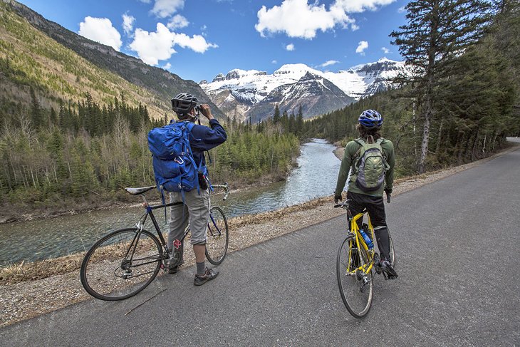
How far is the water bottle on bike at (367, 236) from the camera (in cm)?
313.3
